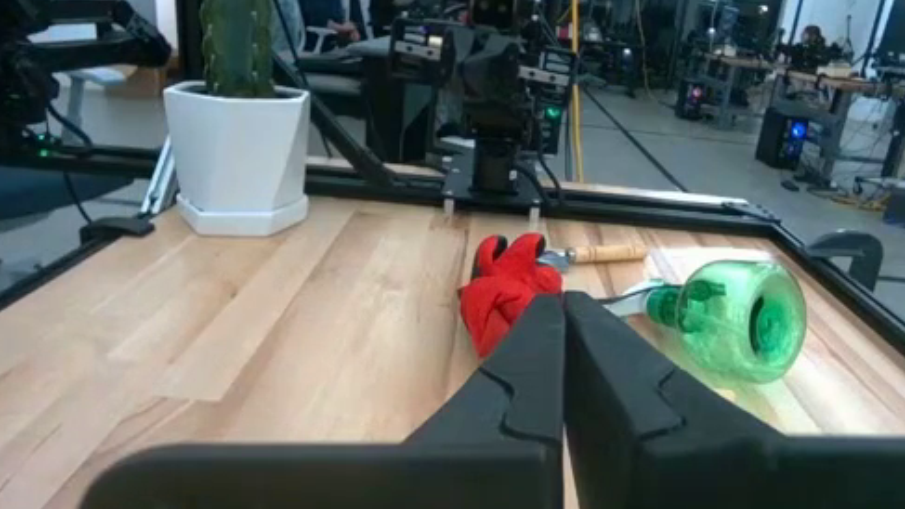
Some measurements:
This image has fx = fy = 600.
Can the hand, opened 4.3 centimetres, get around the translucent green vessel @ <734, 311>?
No

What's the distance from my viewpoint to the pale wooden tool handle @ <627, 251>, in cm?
66.4 centimetres

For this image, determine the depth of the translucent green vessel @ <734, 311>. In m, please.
0.421 metres

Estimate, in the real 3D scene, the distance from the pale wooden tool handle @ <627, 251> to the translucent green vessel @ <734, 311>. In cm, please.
24.6 centimetres

